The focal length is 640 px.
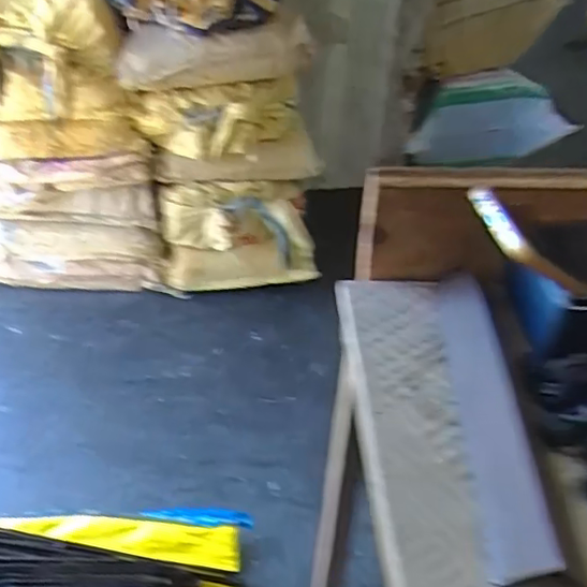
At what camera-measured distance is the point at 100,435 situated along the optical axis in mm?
1399

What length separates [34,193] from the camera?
156.9 centimetres

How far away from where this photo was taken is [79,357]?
1626 mm

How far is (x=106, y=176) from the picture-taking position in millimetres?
1561

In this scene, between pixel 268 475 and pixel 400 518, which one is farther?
pixel 268 475

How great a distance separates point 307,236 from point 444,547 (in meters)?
1.38

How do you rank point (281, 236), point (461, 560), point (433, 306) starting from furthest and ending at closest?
point (281, 236)
point (433, 306)
point (461, 560)

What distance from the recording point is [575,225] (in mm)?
511

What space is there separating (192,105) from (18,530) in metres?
1.01

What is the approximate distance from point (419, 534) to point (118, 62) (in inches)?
53.21

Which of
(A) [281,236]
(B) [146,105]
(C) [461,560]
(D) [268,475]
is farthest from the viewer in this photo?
(A) [281,236]

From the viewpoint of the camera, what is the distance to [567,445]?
1.368 ft

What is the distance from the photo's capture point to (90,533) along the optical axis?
1.19 metres

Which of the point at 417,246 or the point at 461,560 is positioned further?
the point at 417,246

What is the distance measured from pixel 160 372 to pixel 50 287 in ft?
1.62

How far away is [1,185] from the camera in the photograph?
1.55 m

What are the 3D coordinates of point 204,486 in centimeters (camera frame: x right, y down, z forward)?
(-17.9, 38.3, 129.2)

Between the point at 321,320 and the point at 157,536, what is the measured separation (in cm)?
70.0

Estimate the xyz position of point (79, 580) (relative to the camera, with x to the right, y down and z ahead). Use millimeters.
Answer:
(-357, 478, 1078)

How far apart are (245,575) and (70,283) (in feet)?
3.25

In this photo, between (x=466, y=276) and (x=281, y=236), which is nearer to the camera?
(x=466, y=276)

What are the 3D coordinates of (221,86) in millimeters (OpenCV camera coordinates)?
(-174, -501, 1522)

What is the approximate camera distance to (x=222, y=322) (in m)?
1.72
